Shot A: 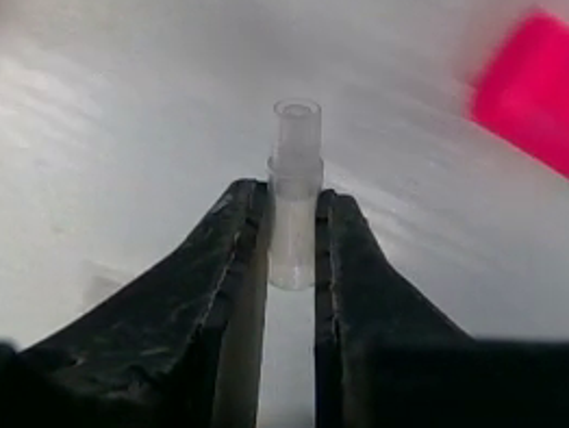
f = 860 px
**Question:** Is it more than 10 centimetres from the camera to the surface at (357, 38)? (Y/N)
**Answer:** Y

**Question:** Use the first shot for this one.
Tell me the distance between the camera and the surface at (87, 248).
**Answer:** The surface at (87, 248) lies at roughly 18.7 centimetres from the camera.

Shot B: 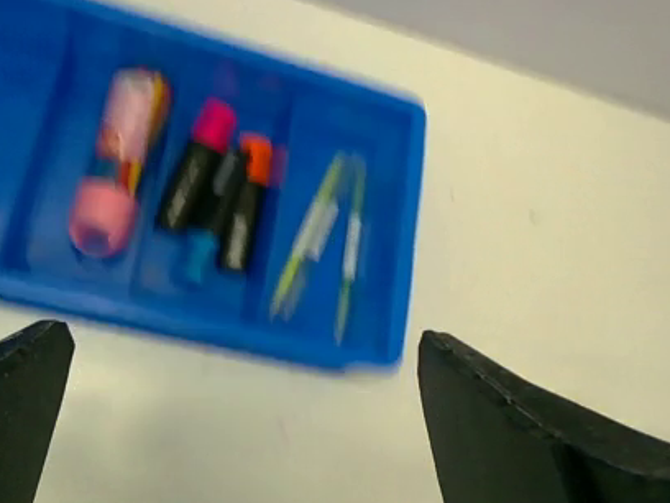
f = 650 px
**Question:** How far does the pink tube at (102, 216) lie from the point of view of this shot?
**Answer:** Looking through the camera, the pink tube at (102, 216) is about 40.5 centimetres away.

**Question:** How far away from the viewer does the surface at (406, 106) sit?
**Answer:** The distance between the camera and the surface at (406, 106) comes out to 47.2 centimetres.

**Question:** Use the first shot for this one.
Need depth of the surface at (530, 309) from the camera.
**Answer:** The surface at (530, 309) sits 20.3 centimetres from the camera.

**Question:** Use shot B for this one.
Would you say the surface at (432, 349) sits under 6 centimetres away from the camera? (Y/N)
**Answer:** N

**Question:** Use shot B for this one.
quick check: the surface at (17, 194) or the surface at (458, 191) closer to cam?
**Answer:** Checking the surface at (17, 194) against the surface at (458, 191), the one with less depth is the surface at (17, 194).

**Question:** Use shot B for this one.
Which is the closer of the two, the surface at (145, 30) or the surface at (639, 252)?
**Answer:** Looking at the surface at (145, 30) and the surface at (639, 252), the camera sits closer to the surface at (145, 30).

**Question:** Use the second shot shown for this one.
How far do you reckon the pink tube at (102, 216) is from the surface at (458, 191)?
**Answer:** Measured in 3D, the distance from the pink tube at (102, 216) to the surface at (458, 191) is 30.9 centimetres.

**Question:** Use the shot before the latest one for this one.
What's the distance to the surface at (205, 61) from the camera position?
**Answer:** The depth of the surface at (205, 61) is 16.8 centimetres.

